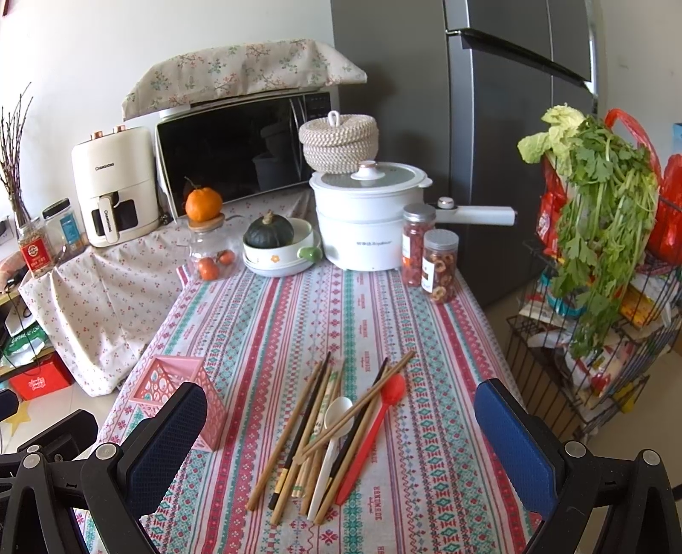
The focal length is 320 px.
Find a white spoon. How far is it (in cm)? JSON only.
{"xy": [342, 405], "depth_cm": 37.7}
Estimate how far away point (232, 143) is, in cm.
69.1
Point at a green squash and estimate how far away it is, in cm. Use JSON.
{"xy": [271, 231], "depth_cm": 63.5}
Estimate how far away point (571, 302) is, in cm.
44.9
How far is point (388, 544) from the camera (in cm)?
22.6
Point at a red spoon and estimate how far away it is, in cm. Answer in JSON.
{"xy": [394, 389], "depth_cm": 39.7}
